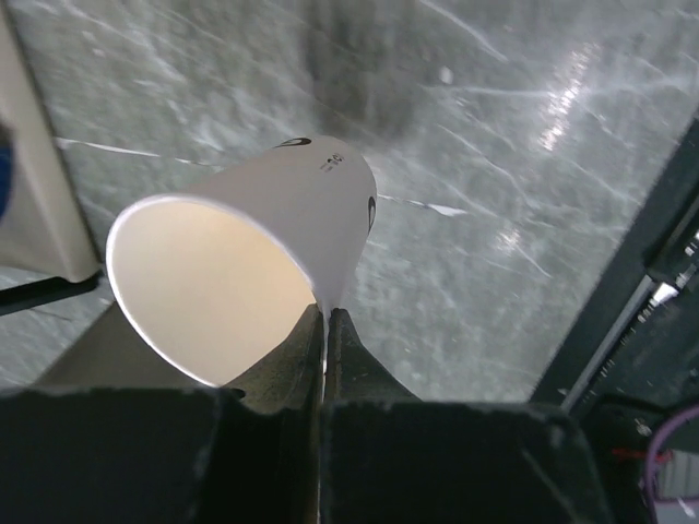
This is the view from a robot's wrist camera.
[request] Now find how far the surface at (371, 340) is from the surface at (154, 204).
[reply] around 28.0 cm
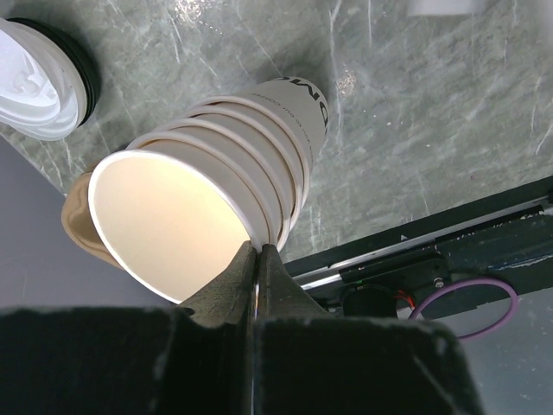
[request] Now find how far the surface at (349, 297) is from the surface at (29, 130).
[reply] around 37.0 cm
